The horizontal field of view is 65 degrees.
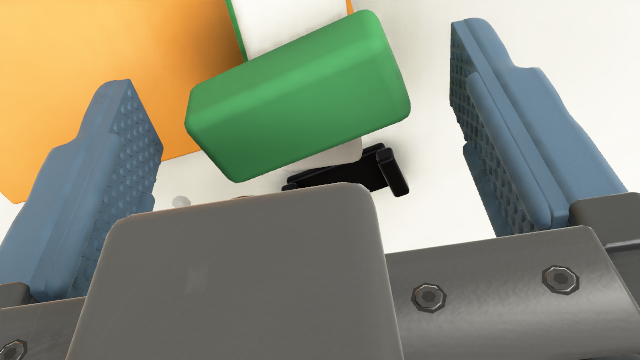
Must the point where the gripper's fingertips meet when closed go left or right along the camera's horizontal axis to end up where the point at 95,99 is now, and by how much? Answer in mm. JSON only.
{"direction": "left", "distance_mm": 56}

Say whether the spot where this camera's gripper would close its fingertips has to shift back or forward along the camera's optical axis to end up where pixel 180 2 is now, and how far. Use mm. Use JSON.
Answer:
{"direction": "forward", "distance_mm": 20}

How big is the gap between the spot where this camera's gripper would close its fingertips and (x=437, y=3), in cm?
7.0

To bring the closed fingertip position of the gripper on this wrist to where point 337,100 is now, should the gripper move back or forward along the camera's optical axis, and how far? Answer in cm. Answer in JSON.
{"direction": "back", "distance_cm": 2.7}

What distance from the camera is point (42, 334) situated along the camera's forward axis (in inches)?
2.95

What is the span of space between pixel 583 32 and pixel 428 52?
0.061m

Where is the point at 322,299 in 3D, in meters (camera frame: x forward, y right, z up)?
(0.046, 0.000, -0.011)

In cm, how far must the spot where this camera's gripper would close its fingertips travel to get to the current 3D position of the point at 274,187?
9.7

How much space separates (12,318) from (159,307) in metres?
0.045

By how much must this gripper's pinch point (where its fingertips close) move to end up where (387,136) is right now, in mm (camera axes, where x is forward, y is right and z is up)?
(72, 38, -8)

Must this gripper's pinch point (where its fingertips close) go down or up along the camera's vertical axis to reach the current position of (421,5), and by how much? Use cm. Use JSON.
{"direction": "up", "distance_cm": 3.7}

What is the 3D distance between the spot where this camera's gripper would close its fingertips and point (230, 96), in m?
0.031

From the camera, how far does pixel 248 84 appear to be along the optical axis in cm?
13.0

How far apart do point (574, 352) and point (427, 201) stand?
0.657 feet

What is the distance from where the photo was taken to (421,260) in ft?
0.241

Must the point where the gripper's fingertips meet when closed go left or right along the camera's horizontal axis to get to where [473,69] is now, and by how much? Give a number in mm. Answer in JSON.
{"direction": "right", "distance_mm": 46}

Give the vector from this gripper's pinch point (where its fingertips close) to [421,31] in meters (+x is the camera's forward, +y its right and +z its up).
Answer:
(0.037, 0.047, 0.029)

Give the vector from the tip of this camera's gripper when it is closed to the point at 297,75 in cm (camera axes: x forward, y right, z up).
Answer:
(-3.1, 0.2, -0.2)

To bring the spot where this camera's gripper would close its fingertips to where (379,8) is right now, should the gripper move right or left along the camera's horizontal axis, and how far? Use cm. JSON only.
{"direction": "right", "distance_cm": 3.0}

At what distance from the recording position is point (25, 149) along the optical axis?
21.7cm
